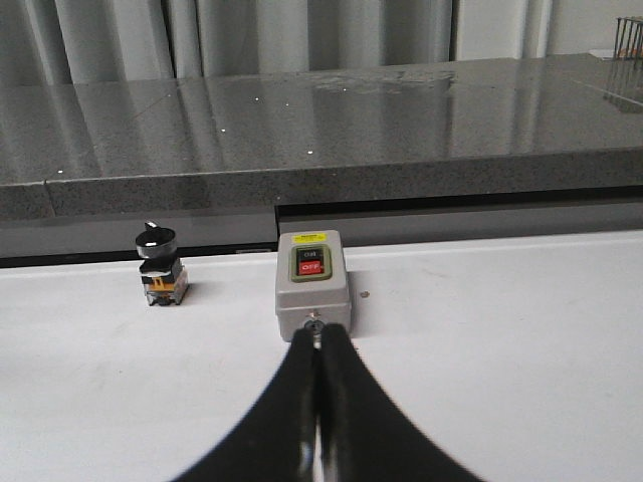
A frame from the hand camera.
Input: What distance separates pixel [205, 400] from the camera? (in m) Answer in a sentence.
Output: Pixel [205, 400] has a depth from the camera of 0.347 meters.
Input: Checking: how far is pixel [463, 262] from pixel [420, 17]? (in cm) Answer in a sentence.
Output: From pixel [463, 262] to pixel [420, 17] it is 72.0 centimeters.
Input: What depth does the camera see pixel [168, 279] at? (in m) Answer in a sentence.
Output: Pixel [168, 279] is at a depth of 0.438 meters.
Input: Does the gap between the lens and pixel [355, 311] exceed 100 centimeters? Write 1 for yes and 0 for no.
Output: 0
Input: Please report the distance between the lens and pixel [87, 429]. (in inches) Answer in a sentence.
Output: Looking through the camera, pixel [87, 429] is about 13.0 inches away.
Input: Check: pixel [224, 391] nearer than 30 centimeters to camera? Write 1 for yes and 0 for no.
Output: 0
